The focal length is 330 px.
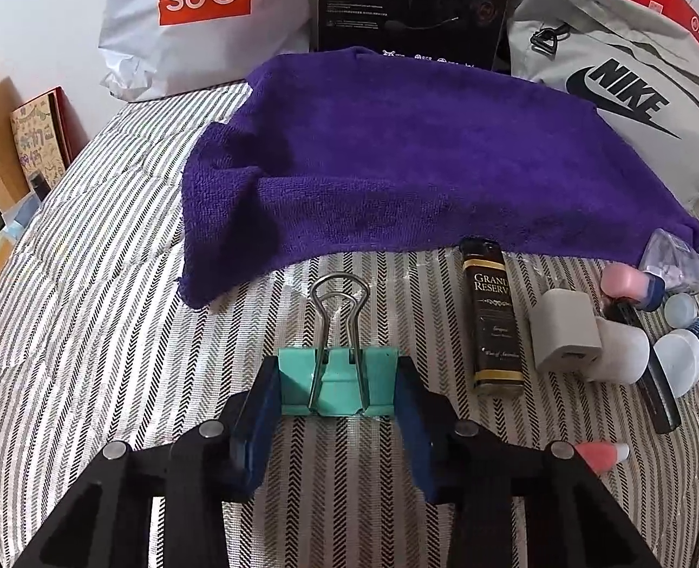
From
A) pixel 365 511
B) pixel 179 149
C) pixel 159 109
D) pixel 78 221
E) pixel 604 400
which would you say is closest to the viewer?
pixel 365 511

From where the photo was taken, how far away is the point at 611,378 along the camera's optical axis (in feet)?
0.363

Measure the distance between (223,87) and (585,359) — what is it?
0.373m

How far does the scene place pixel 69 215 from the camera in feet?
0.568

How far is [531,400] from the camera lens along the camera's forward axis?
11.9cm

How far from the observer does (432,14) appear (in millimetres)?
263

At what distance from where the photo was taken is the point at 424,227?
147 mm

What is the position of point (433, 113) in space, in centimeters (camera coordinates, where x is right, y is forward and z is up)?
(7.1, 24.5, 14.1)

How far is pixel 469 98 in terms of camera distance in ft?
0.871

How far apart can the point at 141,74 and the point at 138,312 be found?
27.6 centimetres

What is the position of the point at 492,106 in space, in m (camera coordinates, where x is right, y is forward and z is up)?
(0.139, 0.265, 0.169)

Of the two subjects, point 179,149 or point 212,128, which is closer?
point 212,128

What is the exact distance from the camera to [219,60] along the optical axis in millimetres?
250

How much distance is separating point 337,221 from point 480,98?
0.235 metres

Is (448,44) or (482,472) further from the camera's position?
(448,44)

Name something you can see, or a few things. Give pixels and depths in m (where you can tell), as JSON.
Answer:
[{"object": "grey-and-white striped bed cover", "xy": [98, 338], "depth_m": 0.124}, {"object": "white plastic charger cube", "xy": [566, 338], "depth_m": 0.112}, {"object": "pink-capped tube", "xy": [601, 454]}, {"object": "flat purple terry towel", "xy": [396, 165], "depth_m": 0.196}, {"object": "white squat jar", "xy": [619, 347], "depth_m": 0.108}]

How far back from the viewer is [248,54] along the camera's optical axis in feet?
0.845

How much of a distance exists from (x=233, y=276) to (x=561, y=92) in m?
0.364
